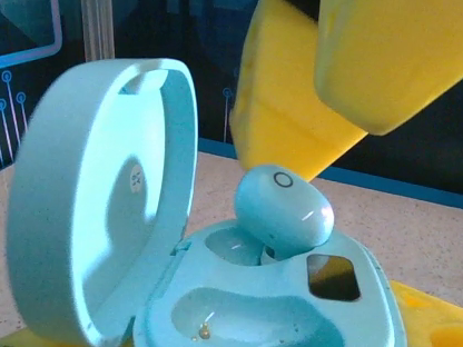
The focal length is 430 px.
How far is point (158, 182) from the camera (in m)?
0.095
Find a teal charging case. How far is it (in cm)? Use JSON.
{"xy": [238, 331], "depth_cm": 6.5}
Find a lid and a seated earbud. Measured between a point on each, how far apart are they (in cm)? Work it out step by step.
Lid: pixel (102, 187), depth ≈ 7.0 cm
Seated earbud: pixel (281, 209), depth ≈ 8.3 cm
Gap across the image ≈ 3.0 cm
Depth gap = 8.3 - 7.0 = 1.3 cm
Total distance = √(gap across the image² + depth gap²) = √(3.0² + 1.3²) = 3.3 cm
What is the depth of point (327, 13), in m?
0.075
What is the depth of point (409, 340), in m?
0.063
